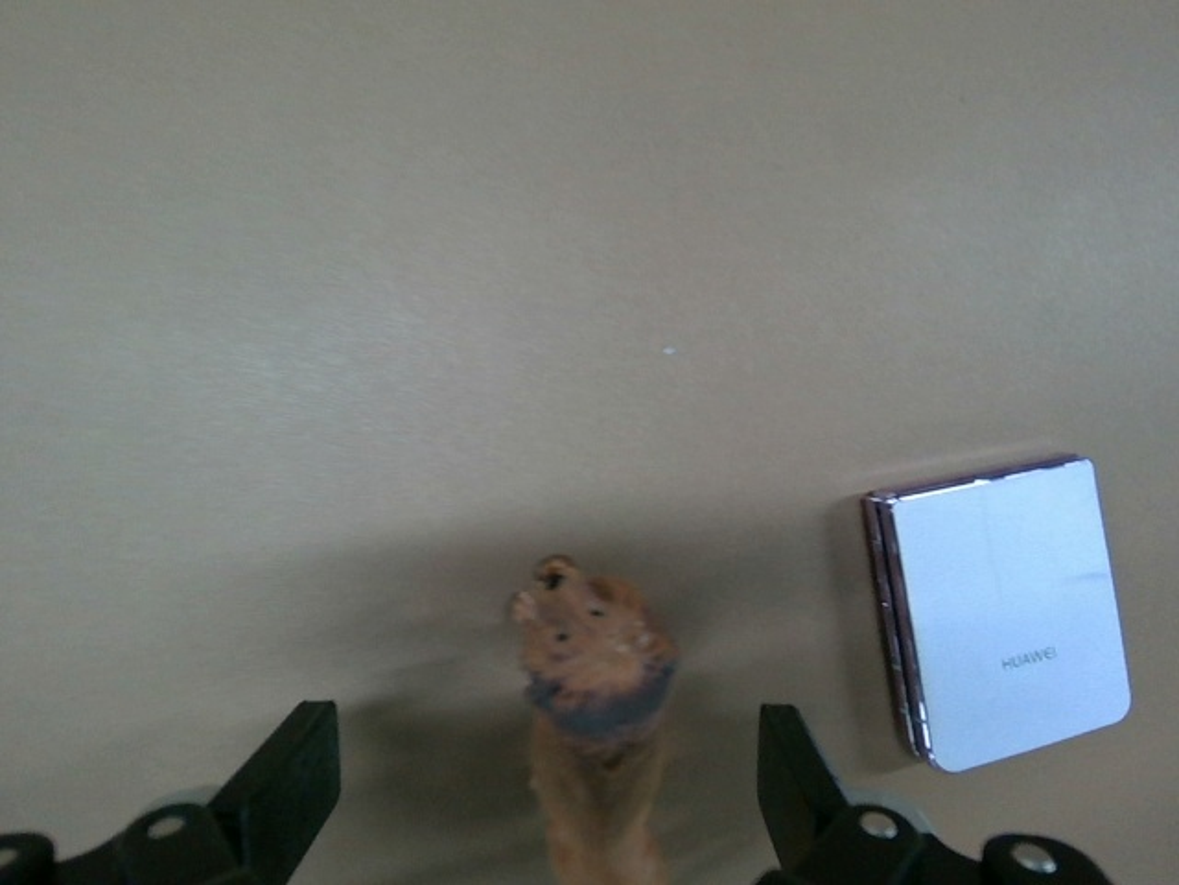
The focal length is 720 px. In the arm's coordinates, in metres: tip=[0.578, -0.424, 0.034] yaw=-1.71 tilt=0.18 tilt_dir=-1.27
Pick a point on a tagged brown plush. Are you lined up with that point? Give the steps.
Tagged brown plush: pixel (599, 664)
Going straight down, the gripper lands at: (550, 720)
Offset right in the image: about 0.009 m
Offset up in the image: about 0.018 m
Image right, in the arm's axes = (cos(yaw), sin(yaw)) = (cos(-1.71), sin(-1.71)) = (-0.139, -0.990)
Image up, in the arm's axes = (-sin(yaw), cos(yaw)) = (0.990, -0.139)
Move = offset right * image right + offset up * image up = 0.009 * (-0.139, -0.990) + 0.018 * (0.990, -0.139) = (0.017, -0.011) m
Target = tip + move = (0.578, -0.424) + (0.017, -0.011) = (0.595, -0.435) m
Distance to move = sqrt(0.017^2 + (-0.011)^2) = 0.02025 m
Lined up (within 0.02 m)? 0.02025 >= 0.02, so no
